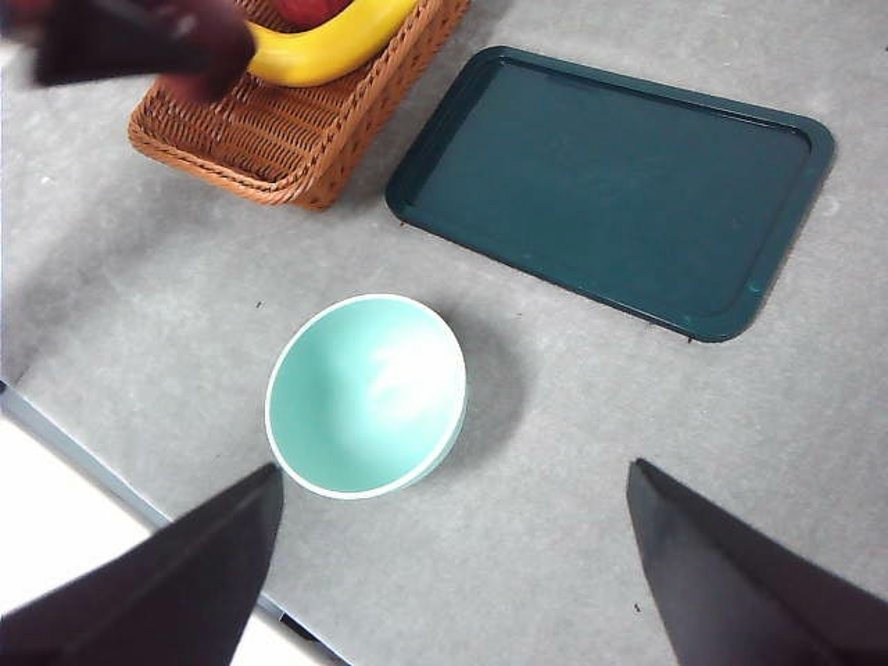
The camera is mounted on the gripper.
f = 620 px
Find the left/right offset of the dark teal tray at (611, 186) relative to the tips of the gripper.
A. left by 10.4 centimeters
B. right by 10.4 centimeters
B

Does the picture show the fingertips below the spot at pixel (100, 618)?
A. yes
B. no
B

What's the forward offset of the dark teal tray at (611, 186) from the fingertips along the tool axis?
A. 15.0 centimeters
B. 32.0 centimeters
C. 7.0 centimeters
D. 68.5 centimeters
B

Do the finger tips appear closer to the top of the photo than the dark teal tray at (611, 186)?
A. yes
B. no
B

